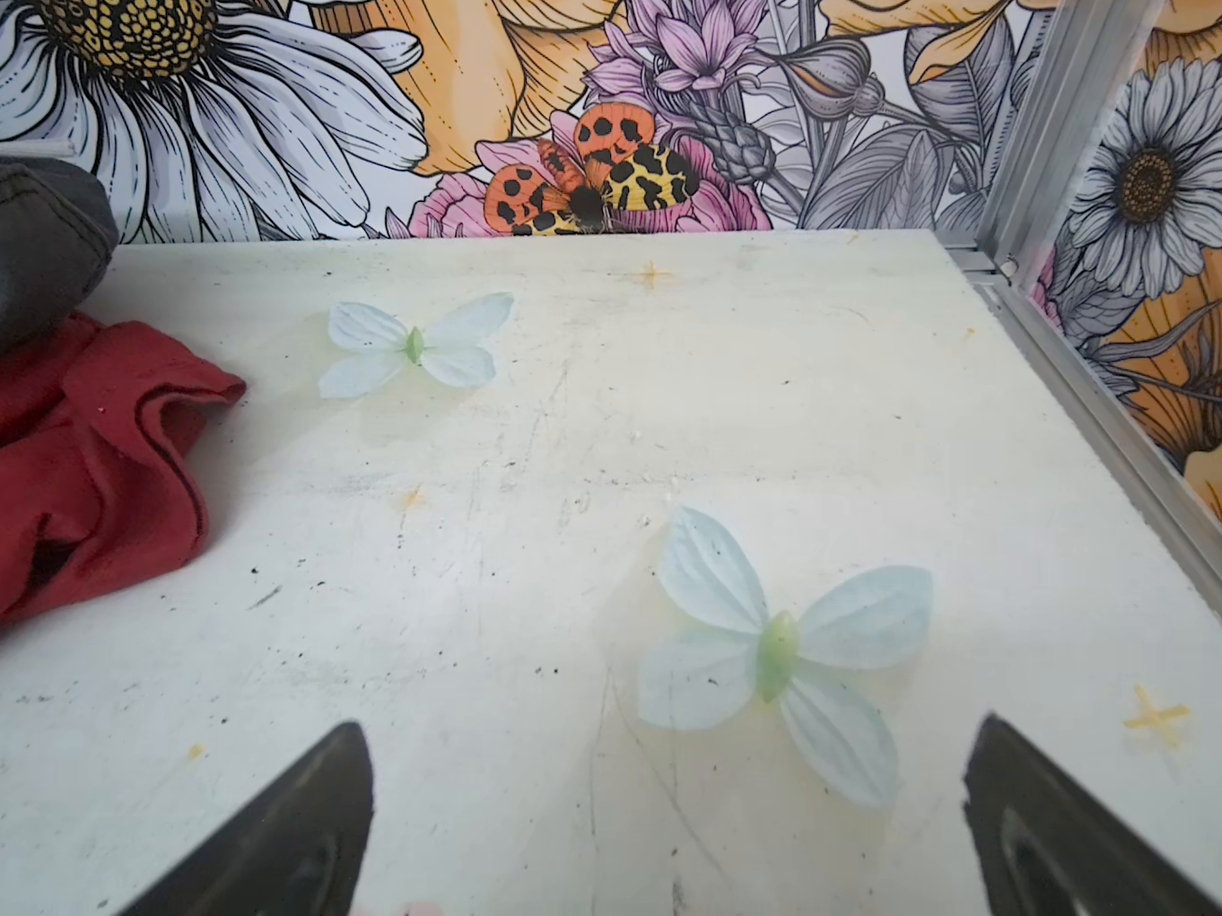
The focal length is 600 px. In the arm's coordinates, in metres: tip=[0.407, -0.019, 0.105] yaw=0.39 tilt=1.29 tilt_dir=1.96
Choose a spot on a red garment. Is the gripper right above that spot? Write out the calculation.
Red garment: at (13, 499)
Where the gripper would land: (663, 902)
Gap right in the picture: about -0.229 m
Gap up in the picture: about 0.102 m
Picture right, in the arm's axes = (cos(yaw), sin(yaw)) = (cos(0.39), sin(0.39)) = (0.925, 0.380)
Picture up, in the arm's axes = (-sin(yaw), cos(yaw)) = (-0.380, 0.925)
Move = gap right * picture right + gap up * picture up = -0.229 * (0.925, 0.380) + 0.102 * (-0.380, 0.925) = (-0.251, 0.007) m
Target = tip + move = (0.407, -0.019) + (-0.251, 0.007) = (0.156, -0.012) m
Distance to move = sqrt((-0.251)^2 + 0.007^2) = 0.251 m
Lined up (within 0.02 m)? 0.251 >= 0.02, so no
